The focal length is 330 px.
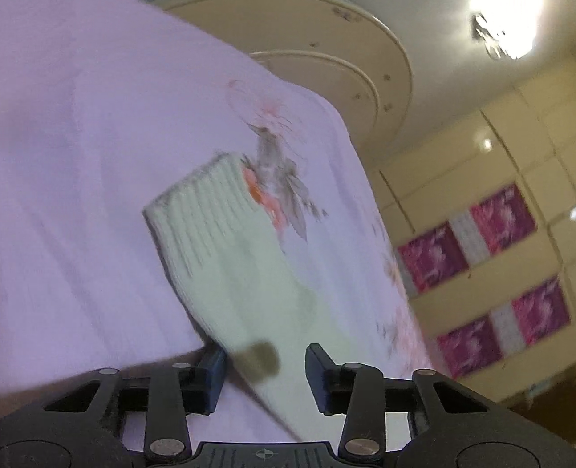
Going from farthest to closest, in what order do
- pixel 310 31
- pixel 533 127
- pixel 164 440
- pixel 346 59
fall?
pixel 533 127 > pixel 346 59 > pixel 310 31 > pixel 164 440

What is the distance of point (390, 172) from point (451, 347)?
1.42 m

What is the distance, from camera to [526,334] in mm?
2018

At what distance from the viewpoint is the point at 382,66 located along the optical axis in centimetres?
122.0

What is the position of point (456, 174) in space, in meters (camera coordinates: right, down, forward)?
(1.226, -0.460, 2.214)

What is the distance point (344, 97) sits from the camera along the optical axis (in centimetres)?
133.6

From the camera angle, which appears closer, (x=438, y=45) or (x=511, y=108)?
(x=438, y=45)

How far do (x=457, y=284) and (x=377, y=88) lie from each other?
160.7 centimetres

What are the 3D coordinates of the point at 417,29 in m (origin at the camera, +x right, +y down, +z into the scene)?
(0.440, -0.699, 0.917)

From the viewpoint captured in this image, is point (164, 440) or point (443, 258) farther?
point (443, 258)

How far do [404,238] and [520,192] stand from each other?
3.239ft

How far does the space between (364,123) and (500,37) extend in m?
0.85

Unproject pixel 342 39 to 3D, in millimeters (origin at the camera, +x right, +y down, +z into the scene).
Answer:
(192, -668, 999)

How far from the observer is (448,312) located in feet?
7.54

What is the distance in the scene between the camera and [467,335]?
7.317 feet

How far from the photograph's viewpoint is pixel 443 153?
223.9cm

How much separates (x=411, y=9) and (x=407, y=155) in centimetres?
164.8

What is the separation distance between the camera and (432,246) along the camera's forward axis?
2335 mm

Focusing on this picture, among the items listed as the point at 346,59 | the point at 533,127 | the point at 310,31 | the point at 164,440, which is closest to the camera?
the point at 164,440

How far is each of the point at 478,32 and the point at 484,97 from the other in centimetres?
91.6

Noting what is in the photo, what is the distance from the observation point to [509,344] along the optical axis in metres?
2.08

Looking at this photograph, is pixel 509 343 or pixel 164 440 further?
pixel 509 343

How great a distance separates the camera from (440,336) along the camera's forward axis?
7.627 feet
